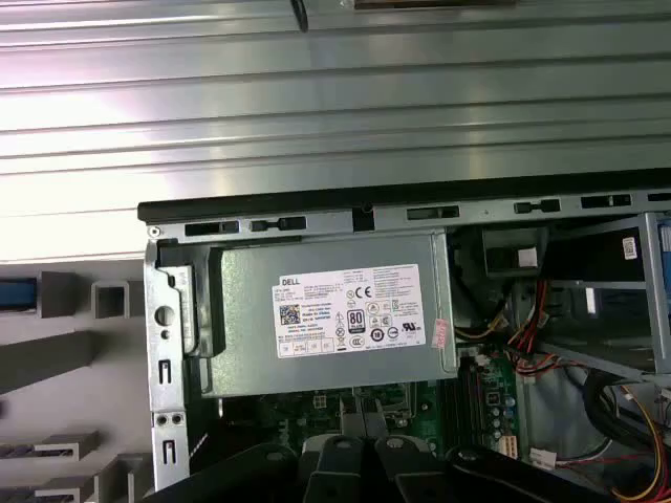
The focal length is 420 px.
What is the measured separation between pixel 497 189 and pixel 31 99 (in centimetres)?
41.5

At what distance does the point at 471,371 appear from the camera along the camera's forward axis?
0.351 m

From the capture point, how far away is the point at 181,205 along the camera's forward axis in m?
0.206

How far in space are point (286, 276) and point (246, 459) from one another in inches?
4.75

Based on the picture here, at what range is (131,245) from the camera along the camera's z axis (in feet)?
1.222

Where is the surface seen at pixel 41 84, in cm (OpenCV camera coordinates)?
(-27.2, -16.0, 37.9)

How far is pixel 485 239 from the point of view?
0.222 metres

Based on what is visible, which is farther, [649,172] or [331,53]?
[331,53]

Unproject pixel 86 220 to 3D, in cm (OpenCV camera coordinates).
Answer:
(-22.6, -3.3, 37.3)

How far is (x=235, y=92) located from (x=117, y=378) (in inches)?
10.95

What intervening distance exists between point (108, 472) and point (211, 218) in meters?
0.257

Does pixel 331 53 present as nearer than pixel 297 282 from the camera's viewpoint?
No

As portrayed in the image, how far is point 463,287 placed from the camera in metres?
0.366

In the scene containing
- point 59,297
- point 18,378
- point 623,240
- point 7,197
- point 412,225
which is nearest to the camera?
point 412,225

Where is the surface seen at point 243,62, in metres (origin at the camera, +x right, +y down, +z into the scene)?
(-0.086, -0.182, 0.385)

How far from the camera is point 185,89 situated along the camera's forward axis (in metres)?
0.382

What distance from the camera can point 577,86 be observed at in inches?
15.47

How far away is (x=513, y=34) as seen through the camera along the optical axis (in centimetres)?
39.4

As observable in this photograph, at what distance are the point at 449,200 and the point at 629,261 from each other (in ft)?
0.387

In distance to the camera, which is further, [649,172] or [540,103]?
[540,103]

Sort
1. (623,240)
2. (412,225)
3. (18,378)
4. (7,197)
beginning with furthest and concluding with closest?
(7,197) → (18,378) → (623,240) → (412,225)

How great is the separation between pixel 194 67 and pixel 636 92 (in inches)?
16.63

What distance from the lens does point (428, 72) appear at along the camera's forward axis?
0.389 metres
